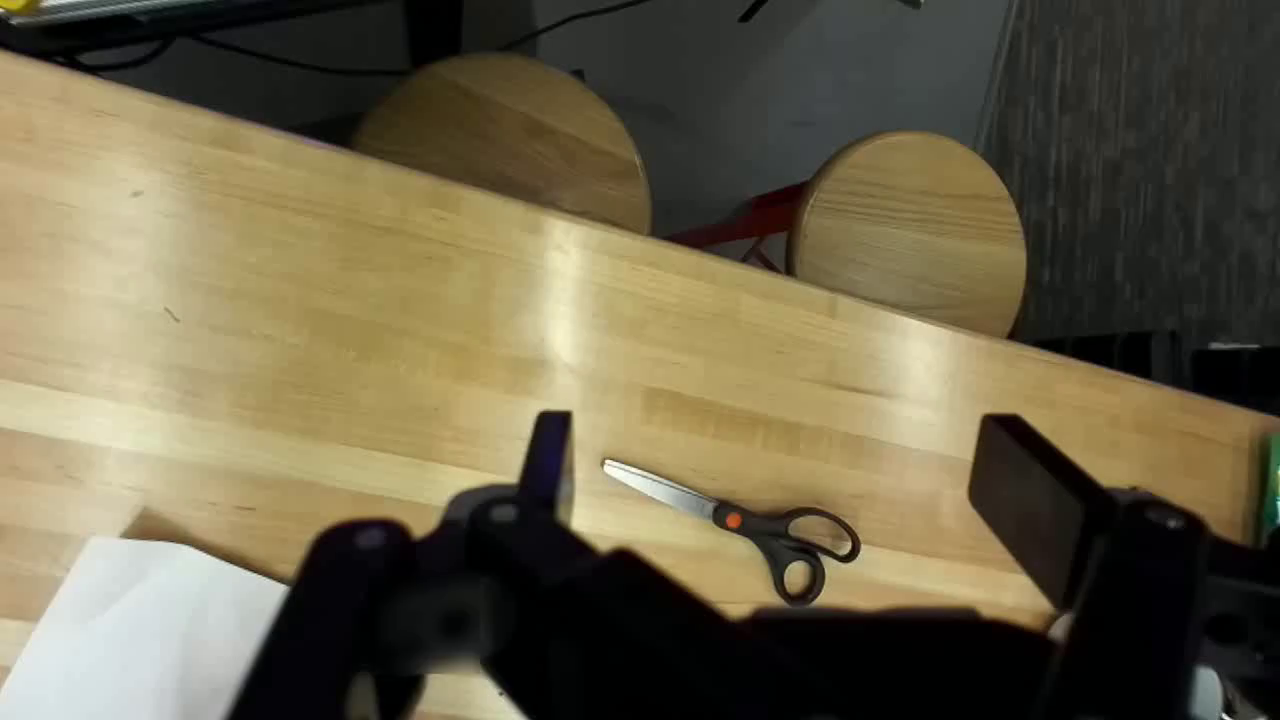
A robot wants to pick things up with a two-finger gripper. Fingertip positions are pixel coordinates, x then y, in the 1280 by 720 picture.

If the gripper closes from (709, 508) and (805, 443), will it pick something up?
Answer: No

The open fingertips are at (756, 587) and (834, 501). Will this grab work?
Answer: Yes

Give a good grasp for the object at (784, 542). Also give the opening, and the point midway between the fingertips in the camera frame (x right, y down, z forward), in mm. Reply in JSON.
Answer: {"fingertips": [[747, 562], [816, 489]], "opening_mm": 73, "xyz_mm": [100, 118, 523]}

